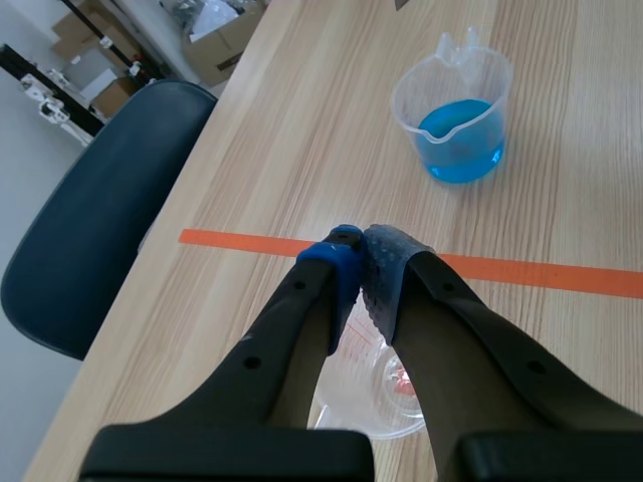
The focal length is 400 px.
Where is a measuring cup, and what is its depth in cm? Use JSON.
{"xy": [449, 100], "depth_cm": 36.3}
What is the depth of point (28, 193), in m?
1.58
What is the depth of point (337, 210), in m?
0.41
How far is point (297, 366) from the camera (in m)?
0.08
